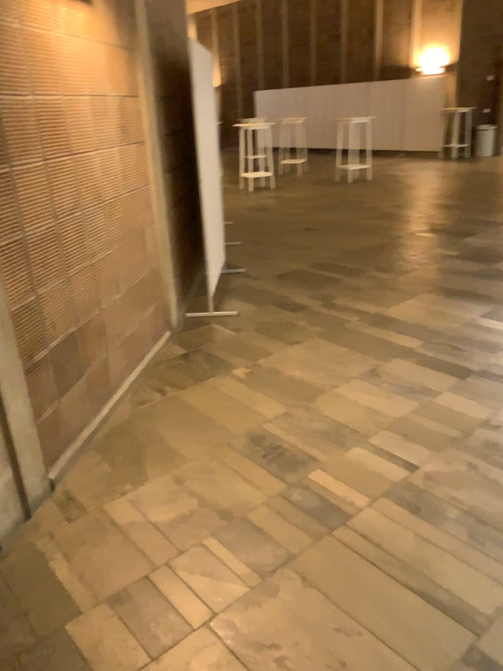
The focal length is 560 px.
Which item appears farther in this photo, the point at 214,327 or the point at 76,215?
the point at 214,327

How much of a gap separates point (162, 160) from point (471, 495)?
9.80 ft

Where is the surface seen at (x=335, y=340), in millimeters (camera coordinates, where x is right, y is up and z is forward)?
(559, -49, 3750)

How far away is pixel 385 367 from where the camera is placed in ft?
11.0

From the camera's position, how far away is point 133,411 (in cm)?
300

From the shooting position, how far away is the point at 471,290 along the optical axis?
4547mm

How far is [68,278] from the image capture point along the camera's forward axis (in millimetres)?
2533

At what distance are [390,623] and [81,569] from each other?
3.53 ft

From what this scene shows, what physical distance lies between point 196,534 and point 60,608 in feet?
1.72

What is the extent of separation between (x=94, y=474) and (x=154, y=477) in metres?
0.28

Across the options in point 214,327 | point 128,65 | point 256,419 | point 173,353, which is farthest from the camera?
point 214,327

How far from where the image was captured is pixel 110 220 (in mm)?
2969

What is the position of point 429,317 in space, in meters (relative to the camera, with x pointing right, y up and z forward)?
(1.30, 0.12, 4.07)

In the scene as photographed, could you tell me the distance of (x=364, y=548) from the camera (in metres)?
2.01

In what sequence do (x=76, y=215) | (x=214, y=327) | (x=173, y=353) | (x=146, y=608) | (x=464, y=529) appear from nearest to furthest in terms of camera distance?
1. (x=146, y=608)
2. (x=464, y=529)
3. (x=76, y=215)
4. (x=173, y=353)
5. (x=214, y=327)

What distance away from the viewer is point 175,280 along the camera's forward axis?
13.6 feet

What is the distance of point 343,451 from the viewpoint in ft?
8.43

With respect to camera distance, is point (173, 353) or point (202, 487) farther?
point (173, 353)

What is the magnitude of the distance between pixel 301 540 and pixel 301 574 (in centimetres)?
17

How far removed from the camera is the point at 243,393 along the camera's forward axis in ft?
10.3

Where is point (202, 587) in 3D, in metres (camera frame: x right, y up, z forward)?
(-0.17, -0.86, 1.88)

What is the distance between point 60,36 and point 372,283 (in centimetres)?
320
